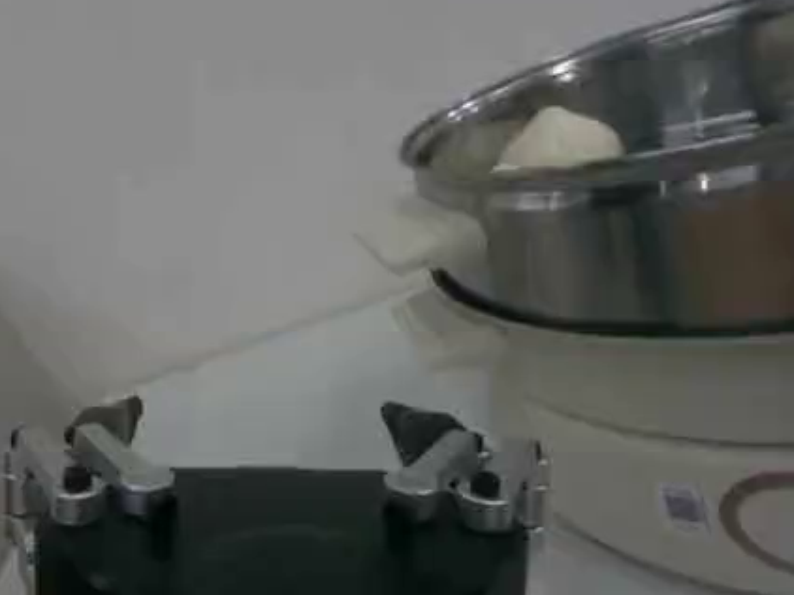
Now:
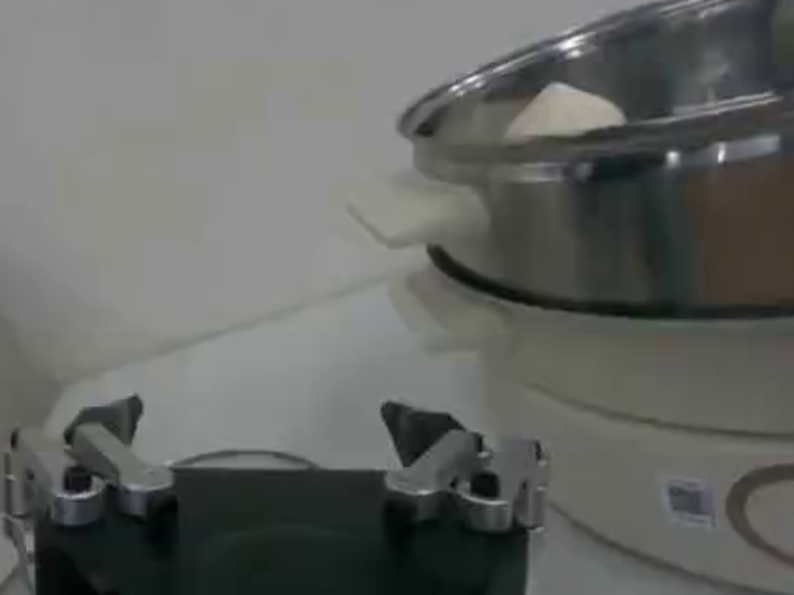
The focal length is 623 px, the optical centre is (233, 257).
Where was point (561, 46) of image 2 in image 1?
[553, 70]
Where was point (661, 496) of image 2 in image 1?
[658, 504]
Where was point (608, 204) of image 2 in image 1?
[598, 232]
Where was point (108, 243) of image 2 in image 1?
[119, 265]
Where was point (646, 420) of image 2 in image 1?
[643, 432]
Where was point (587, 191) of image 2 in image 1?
[581, 218]
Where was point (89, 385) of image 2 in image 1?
[103, 403]
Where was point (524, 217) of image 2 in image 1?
[521, 243]
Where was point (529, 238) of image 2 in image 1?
[527, 262]
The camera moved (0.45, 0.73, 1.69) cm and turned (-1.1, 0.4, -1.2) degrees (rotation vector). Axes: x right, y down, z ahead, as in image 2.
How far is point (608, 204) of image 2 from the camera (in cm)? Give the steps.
In image 1: (598, 232)
Lens distortion: small
Without the rotation = (598, 232) rotated by (1.1, -0.4, 1.2) degrees = (593, 228)
Parallax in y = 228 − 204 = 24 px
Pixels from centre = 228 − 257 = -29 px
Depth = (focal length × move down − pixels from centre × move ahead) / parallax = (623 × 0.73 − (-29) × 1.69) / 24 = (454.79 − (-49.01)) / 24 = 503.8 / 24 = 21.0 cm
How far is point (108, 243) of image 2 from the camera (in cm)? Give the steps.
In image 1: (119, 265)
Lens distortion: small
Without the rotation = (119, 265) rotated by (1.1, -0.4, 1.2) degrees = (114, 251)
Parallax in y = 251 − 243 = 8 px, too small to triangulate
Depth ≈ 70.6 cm
